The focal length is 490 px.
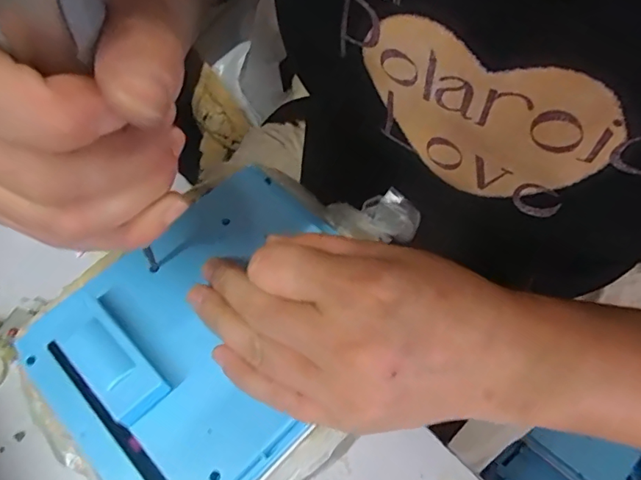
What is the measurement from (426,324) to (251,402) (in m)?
0.086

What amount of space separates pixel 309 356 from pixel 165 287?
0.308 ft

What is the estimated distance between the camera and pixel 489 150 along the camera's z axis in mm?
211

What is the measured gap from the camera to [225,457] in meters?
0.203

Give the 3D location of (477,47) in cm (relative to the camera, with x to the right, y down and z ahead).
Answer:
(5.4, -6.6, 17.5)

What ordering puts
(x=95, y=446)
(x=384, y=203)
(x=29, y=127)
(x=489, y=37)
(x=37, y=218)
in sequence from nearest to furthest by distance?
(x=29, y=127) < (x=37, y=218) < (x=489, y=37) < (x=95, y=446) < (x=384, y=203)

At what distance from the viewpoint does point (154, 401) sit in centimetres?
21.3

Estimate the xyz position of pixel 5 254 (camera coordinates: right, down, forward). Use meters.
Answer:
(-0.208, 0.010, 0.315)

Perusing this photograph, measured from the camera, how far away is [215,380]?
219mm

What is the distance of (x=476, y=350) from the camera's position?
19.7cm

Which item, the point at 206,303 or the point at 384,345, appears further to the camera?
the point at 206,303

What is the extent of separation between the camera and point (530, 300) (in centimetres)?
21.0

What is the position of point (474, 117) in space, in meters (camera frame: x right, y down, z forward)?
(0.061, -0.049, 0.201)

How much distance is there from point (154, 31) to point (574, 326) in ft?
0.626

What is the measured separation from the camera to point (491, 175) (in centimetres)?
22.2

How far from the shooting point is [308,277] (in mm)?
186

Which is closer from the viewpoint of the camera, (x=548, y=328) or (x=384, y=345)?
(x=384, y=345)

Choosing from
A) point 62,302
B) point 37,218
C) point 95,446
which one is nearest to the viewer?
point 37,218

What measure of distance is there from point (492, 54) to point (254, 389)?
15.9 cm

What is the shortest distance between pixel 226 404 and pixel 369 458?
0.297ft

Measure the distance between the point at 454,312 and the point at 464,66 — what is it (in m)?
0.092

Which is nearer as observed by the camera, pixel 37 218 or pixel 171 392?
pixel 37 218

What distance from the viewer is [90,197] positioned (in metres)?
0.142
